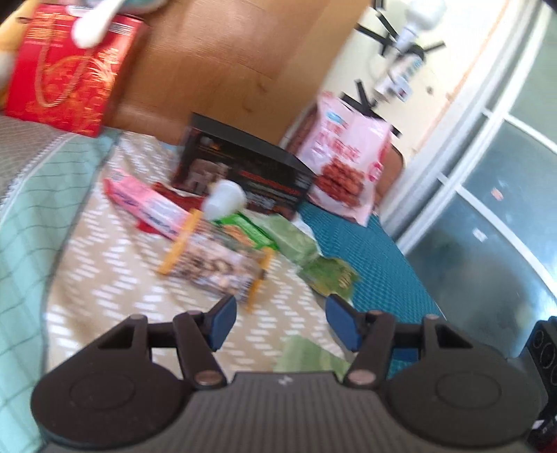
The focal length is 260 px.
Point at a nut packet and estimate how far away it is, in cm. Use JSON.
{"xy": [204, 255], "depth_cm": 21.3}
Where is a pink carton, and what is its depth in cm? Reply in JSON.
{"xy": [126, 191], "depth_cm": 21.4}
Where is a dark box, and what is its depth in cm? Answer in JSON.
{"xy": [275, 181], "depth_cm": 36.3}
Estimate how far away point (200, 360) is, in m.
0.067
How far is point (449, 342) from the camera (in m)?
0.075
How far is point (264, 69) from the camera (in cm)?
41.6
